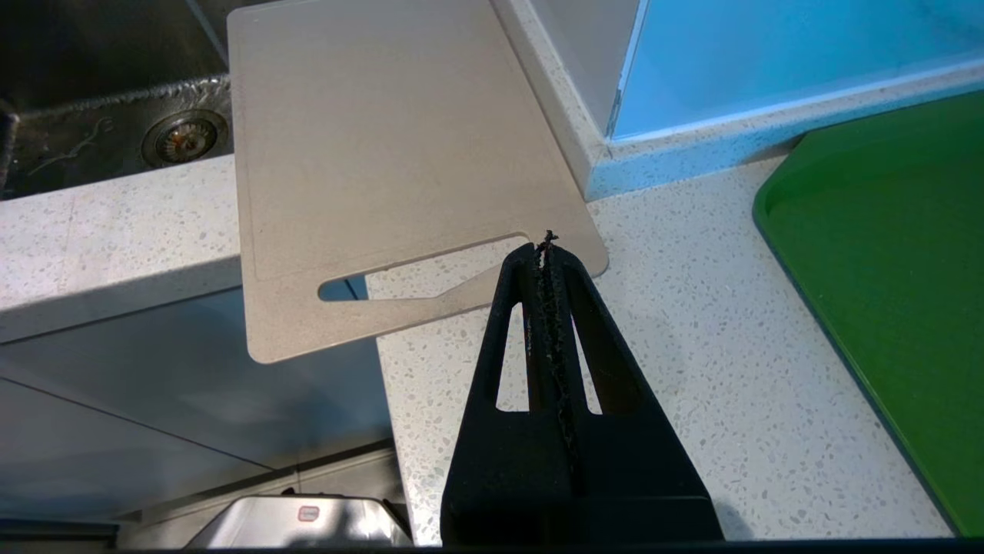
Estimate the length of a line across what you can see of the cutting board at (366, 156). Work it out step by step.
Actual size ≈ 24.5 cm
Endpoints: (237, 190), (540, 112)
Size in pixels = √((540 - 237)² + (190 - 112)²) = 313 px
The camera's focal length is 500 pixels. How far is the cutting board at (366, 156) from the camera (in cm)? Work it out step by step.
Depth = focal length × actual size / size in pixels = 500 × 24.5 / 313 = 39.1 cm
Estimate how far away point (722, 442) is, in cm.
27.8
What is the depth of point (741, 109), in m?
0.34
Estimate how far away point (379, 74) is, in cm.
43.4
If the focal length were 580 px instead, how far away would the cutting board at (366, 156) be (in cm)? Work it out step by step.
Depth = focal length × actual size / size in pixels = 580 × 24.5 / 313 = 45.4 cm
